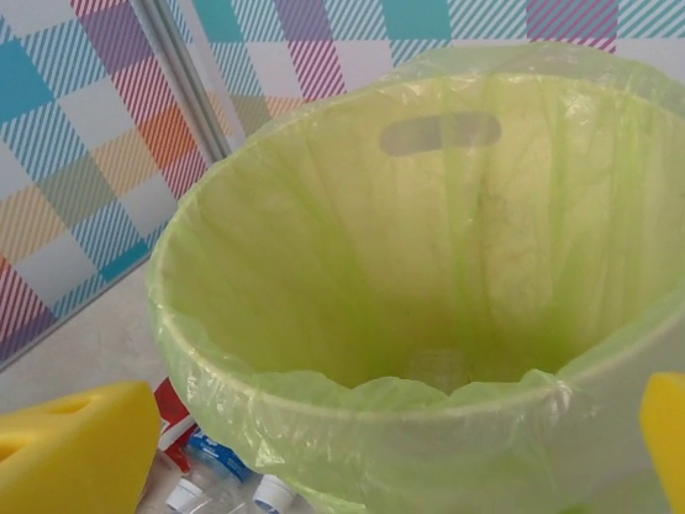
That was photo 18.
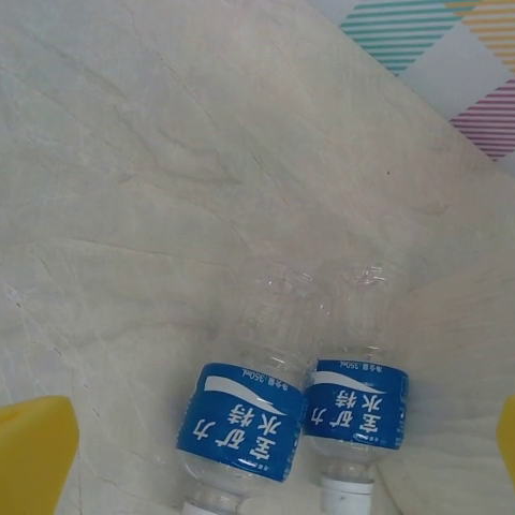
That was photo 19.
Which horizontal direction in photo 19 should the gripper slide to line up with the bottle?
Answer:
Right
